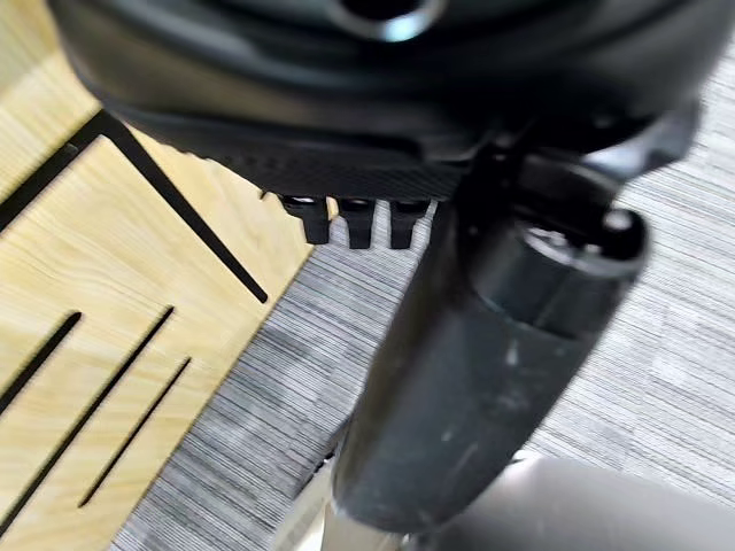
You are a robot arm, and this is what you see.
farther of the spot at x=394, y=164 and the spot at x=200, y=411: The spot at x=200, y=411
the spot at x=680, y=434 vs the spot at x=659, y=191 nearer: The spot at x=680, y=434
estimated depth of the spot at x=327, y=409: 645 millimetres
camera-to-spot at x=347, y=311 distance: 715 millimetres
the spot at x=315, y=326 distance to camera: 704 millimetres
